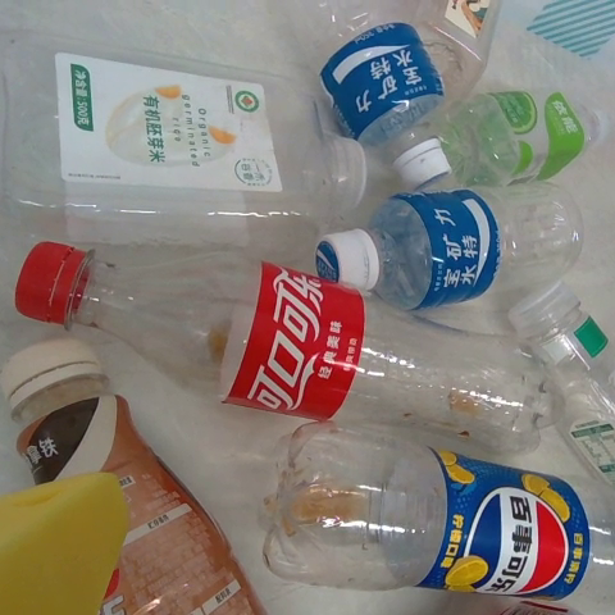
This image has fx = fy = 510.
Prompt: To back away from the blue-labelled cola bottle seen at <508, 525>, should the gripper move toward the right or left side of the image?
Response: Left

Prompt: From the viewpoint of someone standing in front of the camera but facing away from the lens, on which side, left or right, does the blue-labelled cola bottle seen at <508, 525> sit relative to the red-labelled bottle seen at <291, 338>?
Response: Right

